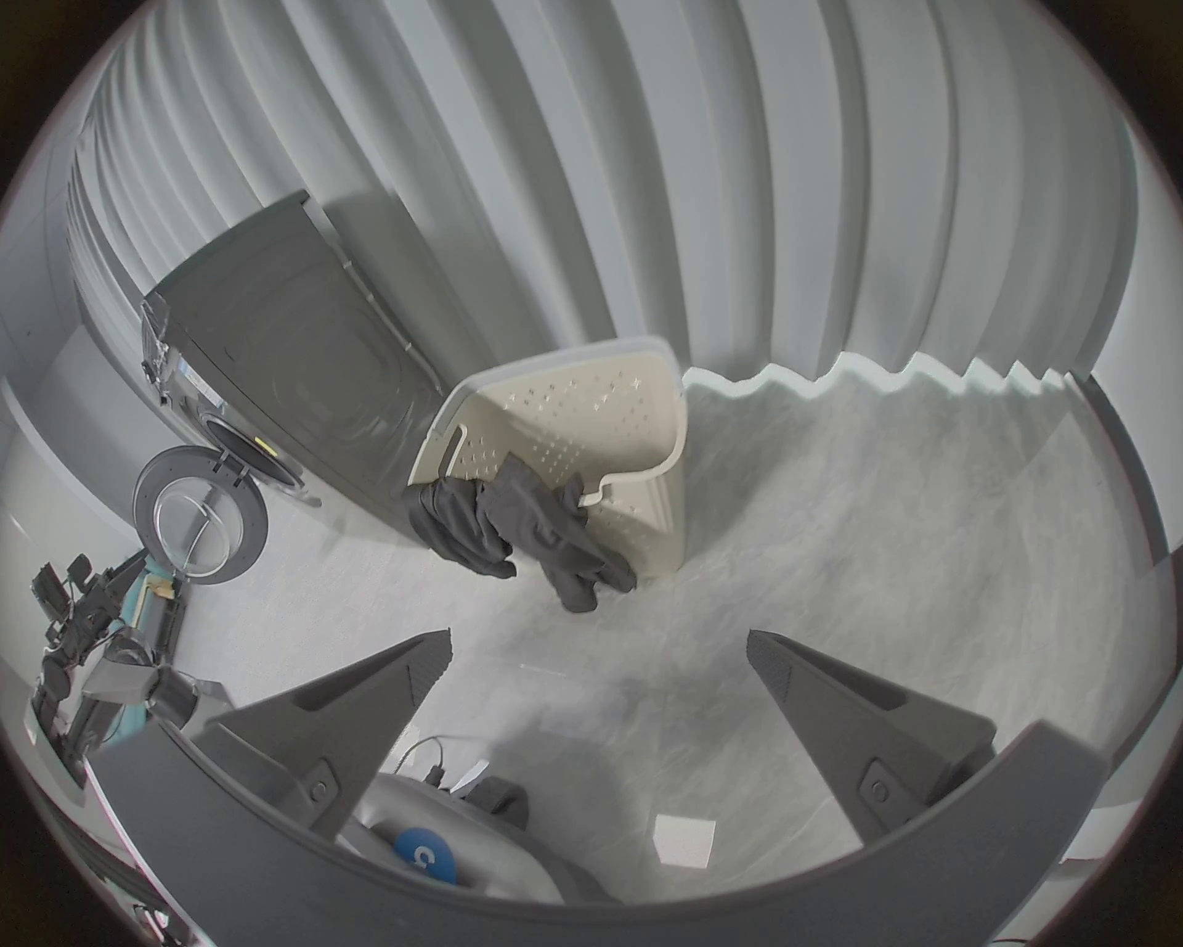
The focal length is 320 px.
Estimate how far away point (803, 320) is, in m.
0.610
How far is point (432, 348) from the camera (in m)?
0.810
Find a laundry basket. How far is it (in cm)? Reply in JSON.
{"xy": [601, 412], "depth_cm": 55.9}
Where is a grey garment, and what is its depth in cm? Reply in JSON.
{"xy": [536, 521], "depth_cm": 33.7}
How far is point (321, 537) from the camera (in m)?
1.012
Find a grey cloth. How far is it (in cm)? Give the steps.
Location: (453, 514)
Edges: (431, 483), (628, 566)
Span in the image = sqrt((628 - 431)^2 + (566 - 483)^2) = 214 px
Real span ≈ 26.5 cm
Depth = focal length * real span / span in the image = 320 * 26.5 / 214 = 39.6 cm
